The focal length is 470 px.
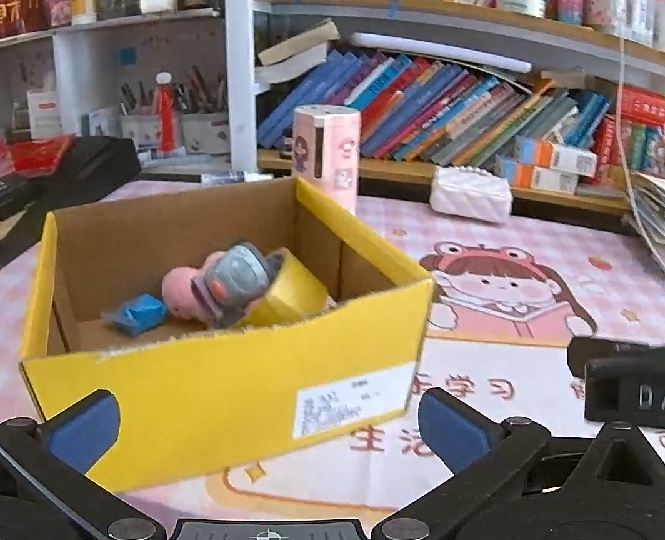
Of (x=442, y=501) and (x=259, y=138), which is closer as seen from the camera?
(x=442, y=501)

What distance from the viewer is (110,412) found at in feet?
0.37

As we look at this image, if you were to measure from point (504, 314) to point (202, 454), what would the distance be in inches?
13.43

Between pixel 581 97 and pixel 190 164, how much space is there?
0.77m

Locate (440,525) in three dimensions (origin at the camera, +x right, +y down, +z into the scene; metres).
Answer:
(0.018, 0.038, 0.062)

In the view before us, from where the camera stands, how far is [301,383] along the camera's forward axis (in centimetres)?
26.9

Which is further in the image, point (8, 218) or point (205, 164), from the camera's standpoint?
point (205, 164)

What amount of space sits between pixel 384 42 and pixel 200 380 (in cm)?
65.1

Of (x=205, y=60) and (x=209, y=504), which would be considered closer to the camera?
(x=209, y=504)

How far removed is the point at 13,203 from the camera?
23.14 inches

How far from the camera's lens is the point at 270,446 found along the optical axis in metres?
0.29

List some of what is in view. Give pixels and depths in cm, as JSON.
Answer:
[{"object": "yellow box", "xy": [207, 387], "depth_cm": 23.9}]

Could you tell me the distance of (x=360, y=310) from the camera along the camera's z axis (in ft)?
0.86

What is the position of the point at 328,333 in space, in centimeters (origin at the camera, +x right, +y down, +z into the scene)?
(-0.2, 3.5, 25.9)

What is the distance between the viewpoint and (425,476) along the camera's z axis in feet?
0.94

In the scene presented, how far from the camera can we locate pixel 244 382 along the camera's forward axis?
24.8cm

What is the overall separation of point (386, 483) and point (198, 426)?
0.420ft

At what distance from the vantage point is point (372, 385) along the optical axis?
0.30m
